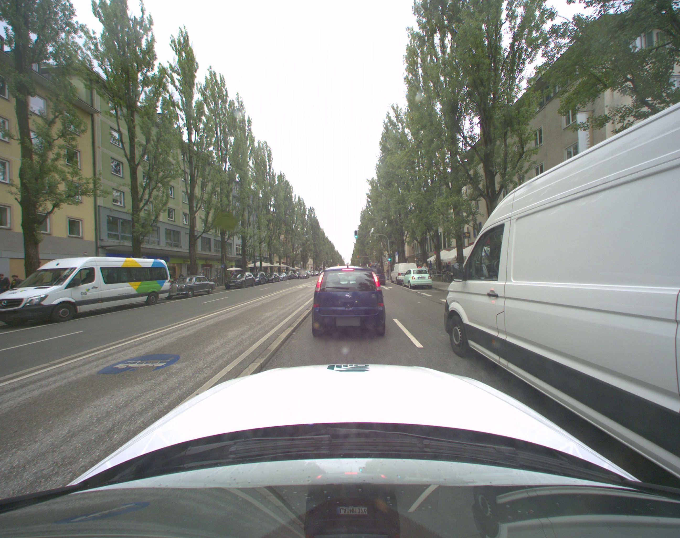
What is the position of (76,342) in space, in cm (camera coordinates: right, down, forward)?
(-639, 177, 605)

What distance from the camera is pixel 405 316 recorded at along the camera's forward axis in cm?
794

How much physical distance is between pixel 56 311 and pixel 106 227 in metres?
18.6

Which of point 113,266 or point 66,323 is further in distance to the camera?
point 113,266

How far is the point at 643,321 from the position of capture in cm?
158

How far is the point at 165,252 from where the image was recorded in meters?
29.5

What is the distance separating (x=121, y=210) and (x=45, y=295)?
20687mm

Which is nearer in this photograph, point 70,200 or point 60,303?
point 60,303

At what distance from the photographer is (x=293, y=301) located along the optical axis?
1152 centimetres

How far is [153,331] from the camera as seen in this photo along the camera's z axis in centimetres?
633

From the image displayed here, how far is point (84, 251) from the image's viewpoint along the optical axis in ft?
70.6

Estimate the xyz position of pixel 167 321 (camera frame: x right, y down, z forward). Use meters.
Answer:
(-5.84, 1.75, 8.36)

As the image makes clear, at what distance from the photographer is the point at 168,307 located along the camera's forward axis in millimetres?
12569

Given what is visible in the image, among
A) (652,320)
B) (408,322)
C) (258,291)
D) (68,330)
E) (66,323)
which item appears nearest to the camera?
(652,320)

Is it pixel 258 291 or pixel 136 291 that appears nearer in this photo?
pixel 136 291

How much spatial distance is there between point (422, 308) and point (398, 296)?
403cm

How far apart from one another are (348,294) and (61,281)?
11799mm

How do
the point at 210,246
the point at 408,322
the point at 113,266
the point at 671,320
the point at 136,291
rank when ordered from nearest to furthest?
the point at 671,320 → the point at 408,322 → the point at 113,266 → the point at 136,291 → the point at 210,246

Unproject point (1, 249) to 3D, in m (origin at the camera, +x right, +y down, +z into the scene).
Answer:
(-22.09, -1.15, 16.38)

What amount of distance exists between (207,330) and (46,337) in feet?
15.8

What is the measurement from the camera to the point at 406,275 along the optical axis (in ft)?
65.1

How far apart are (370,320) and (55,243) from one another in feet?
87.9

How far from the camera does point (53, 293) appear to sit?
9375 millimetres
